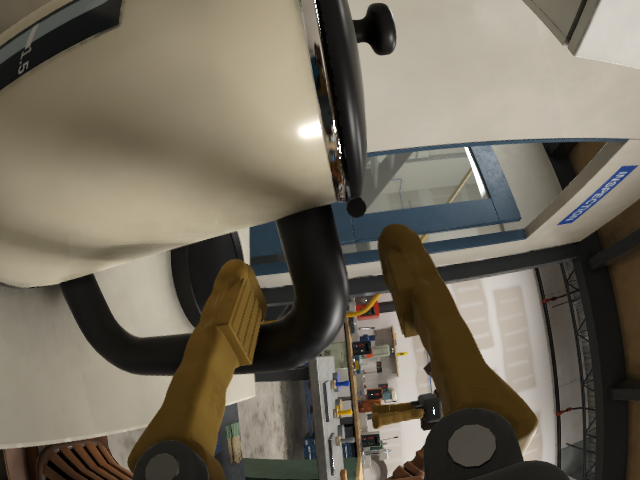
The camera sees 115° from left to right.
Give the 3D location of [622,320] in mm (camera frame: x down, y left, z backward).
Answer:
(562, -2111, -1471)

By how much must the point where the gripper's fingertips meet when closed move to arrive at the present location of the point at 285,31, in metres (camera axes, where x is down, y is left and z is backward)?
(-0.064, 0.008, 0.070)

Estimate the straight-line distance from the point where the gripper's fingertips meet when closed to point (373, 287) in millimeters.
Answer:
1800

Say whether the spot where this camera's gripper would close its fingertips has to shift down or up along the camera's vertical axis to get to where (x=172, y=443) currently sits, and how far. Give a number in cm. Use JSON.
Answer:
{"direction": "down", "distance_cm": 3.3}

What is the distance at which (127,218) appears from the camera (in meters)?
0.091

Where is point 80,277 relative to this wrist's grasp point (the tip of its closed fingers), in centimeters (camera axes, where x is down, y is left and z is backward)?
(0.6, 13.3, -0.8)

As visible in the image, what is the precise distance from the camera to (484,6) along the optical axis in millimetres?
368

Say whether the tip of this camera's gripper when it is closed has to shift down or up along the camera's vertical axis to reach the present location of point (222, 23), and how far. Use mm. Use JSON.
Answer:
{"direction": "up", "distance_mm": 67}

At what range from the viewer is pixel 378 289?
1.877 meters

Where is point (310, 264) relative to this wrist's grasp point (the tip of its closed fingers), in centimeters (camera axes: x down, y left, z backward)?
(-0.5, 0.3, 1.2)

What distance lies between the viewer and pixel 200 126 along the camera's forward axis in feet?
0.242

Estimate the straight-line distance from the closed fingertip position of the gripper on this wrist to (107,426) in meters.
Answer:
0.209

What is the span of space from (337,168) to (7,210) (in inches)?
4.72

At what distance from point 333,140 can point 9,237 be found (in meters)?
0.129

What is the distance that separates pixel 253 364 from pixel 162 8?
0.137 meters

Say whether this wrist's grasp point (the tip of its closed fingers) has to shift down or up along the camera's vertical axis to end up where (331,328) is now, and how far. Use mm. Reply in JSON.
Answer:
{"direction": "down", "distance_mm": 22}

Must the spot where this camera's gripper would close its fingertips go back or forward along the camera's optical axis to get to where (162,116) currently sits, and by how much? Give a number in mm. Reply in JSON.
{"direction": "back", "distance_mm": 64}

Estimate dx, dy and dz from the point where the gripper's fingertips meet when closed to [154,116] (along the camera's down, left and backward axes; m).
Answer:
(-0.046, 0.042, 0.065)

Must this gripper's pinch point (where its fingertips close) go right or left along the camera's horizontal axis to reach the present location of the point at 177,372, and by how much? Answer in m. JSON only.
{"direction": "left", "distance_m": 0.043}

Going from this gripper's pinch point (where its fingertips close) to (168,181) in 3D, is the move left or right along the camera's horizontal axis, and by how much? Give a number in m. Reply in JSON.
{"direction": "left", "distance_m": 0.043}
